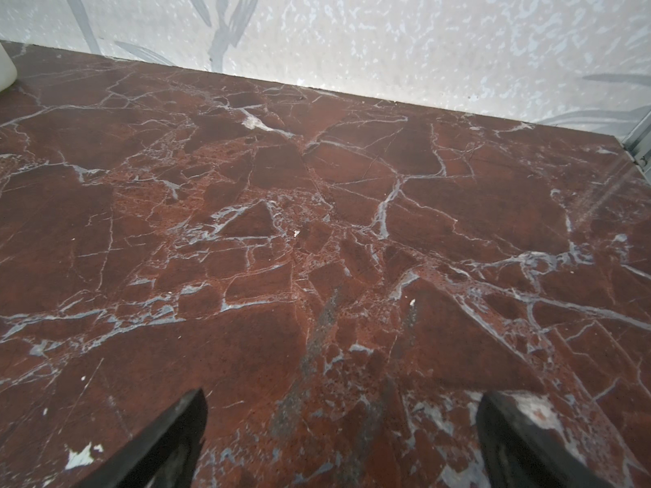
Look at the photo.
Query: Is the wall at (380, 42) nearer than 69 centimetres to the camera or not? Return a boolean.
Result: True
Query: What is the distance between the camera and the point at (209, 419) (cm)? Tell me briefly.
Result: Looks like 14.9 centimetres.
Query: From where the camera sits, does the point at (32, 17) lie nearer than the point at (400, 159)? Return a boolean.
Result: False
